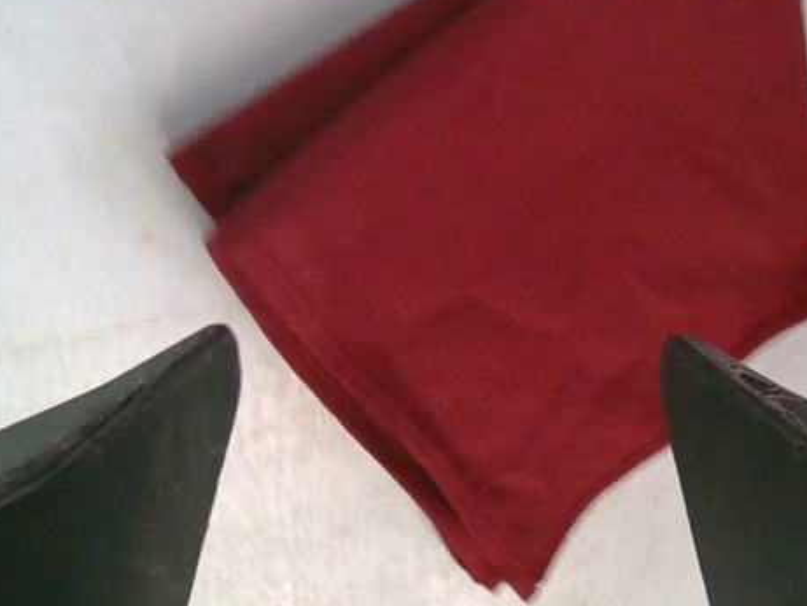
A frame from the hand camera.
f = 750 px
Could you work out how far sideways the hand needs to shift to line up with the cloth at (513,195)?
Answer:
About 2.4 cm to the right, I think.
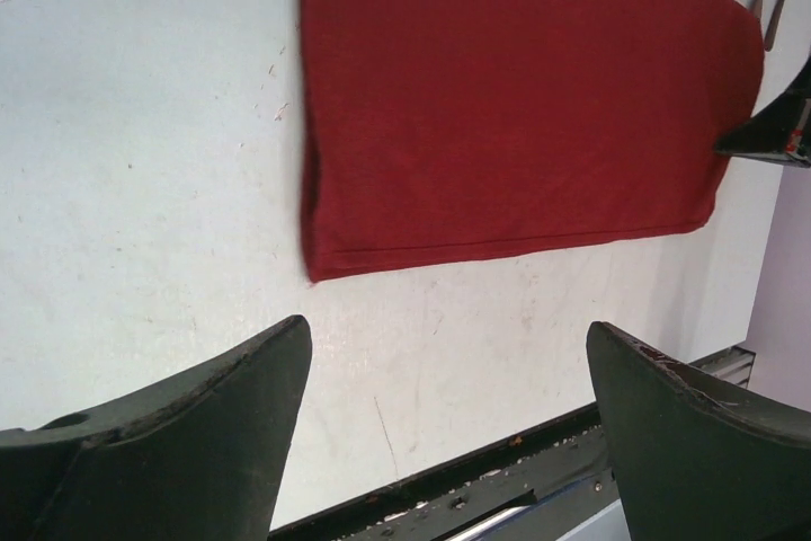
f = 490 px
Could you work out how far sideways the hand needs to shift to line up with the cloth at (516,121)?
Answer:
About 5.0 cm to the right, I think.
